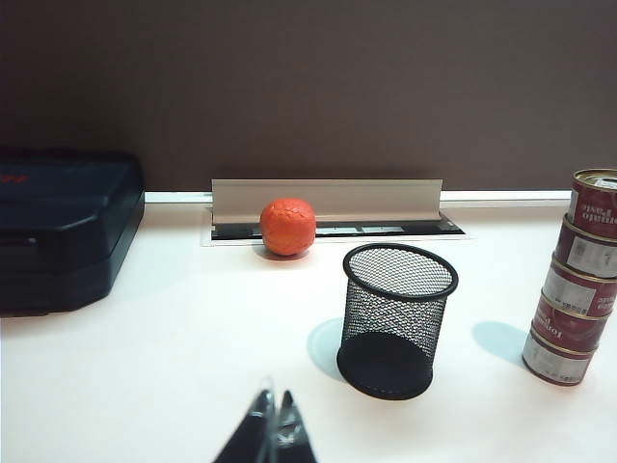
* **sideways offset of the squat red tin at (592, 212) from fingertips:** right 21cm
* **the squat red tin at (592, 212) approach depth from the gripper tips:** 22cm
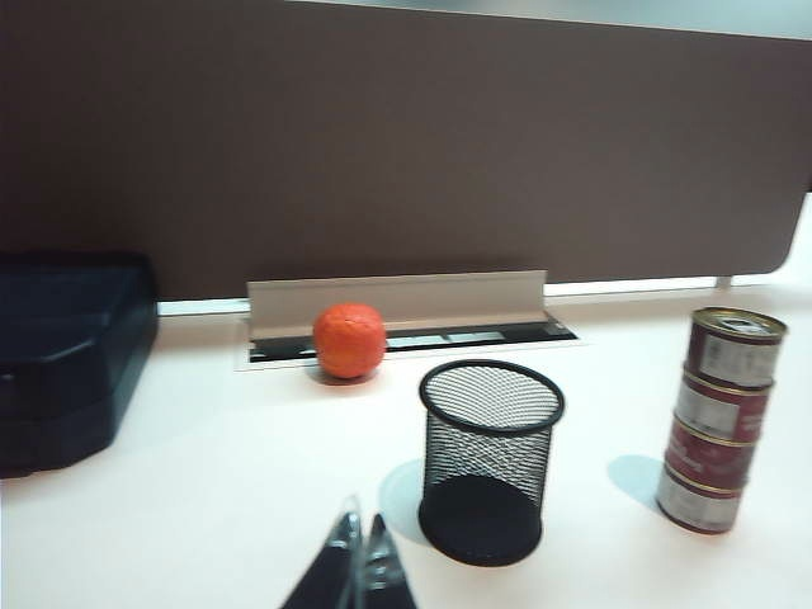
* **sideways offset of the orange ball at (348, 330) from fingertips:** left 6cm
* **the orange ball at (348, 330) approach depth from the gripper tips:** 38cm
